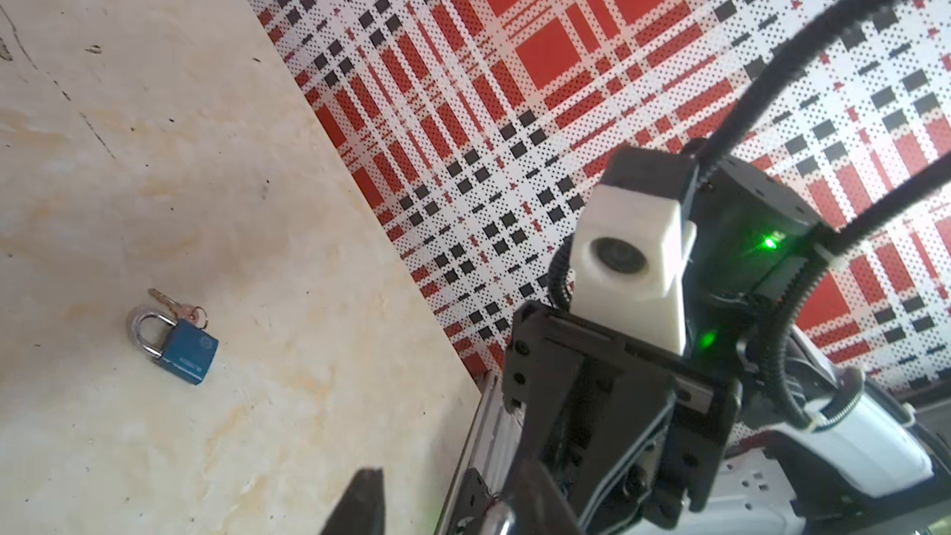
Operator question: is the blue padlock on the right of the gripper? Format: JSON

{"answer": false}

How far in front of the tool tip does the blue padlock sit along the approach axis, ignoring sideways offset in centimeters? Format: JSON

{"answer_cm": 21.6}

